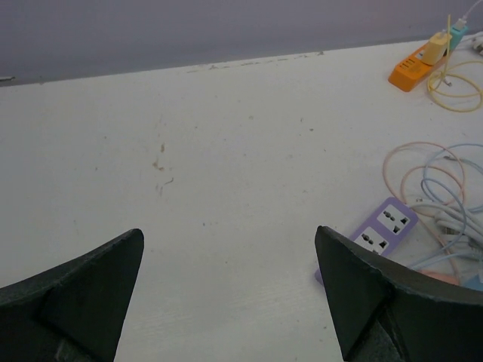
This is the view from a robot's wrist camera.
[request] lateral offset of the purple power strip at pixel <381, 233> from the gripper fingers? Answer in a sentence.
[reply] Compared with the fingertips, the purple power strip at pixel <381, 233> sits off to the side by 18.7 centimetres right.
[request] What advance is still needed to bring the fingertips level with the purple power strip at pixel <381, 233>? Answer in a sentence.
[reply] For the fingertips to be even with the purple power strip at pixel <381, 233>, the arm must advance 12.6 centimetres.
